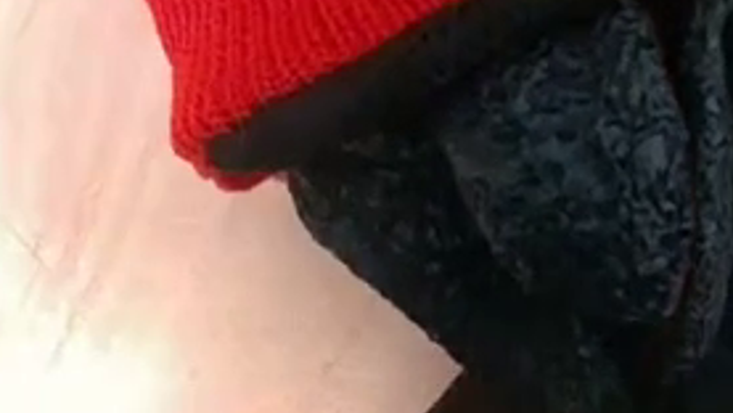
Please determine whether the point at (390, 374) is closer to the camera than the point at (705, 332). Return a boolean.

false

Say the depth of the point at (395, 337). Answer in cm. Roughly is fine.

13

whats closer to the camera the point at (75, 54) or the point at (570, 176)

point at (570, 176)

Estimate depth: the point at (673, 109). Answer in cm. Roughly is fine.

8

